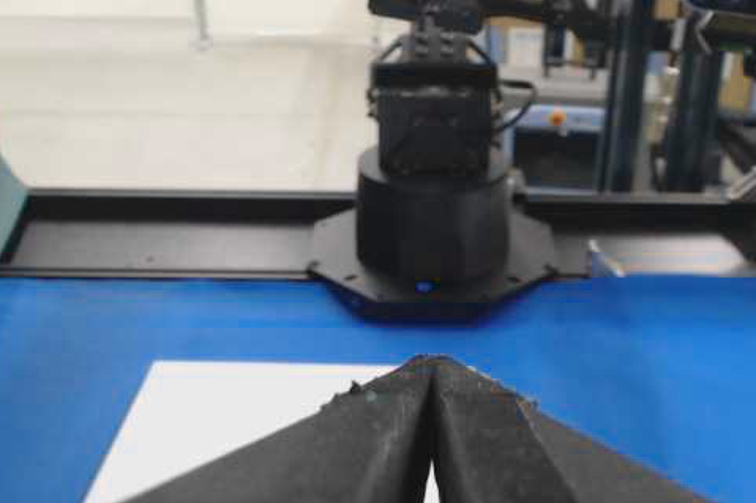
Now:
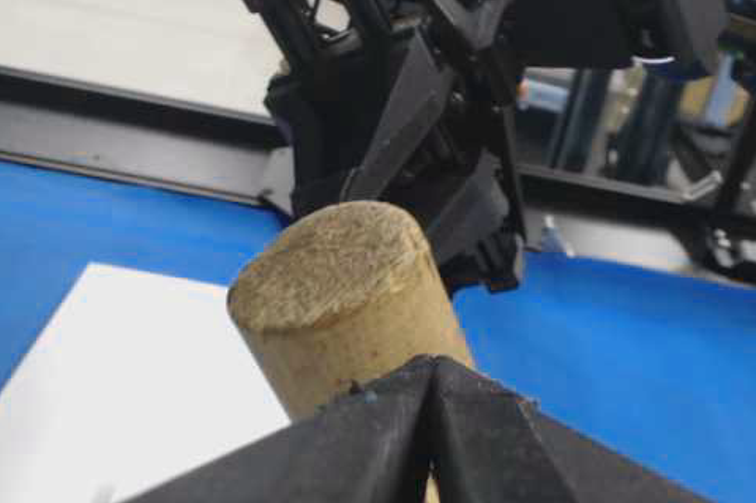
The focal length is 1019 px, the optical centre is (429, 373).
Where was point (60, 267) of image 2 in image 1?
[127, 370]
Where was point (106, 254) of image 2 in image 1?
[169, 352]
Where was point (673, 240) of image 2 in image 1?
[724, 241]
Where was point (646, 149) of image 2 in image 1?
[691, 153]
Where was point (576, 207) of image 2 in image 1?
[626, 225]
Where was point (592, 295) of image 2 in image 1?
[647, 311]
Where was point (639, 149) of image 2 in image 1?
[685, 154]
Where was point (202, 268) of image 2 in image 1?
[260, 350]
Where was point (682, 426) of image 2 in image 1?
moved
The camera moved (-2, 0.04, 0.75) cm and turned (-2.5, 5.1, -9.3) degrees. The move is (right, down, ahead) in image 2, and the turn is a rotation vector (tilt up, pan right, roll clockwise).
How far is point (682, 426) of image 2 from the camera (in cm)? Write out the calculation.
Match in image 1: it moved, so can't triangulate
Estimated depth ~ 14.1 cm
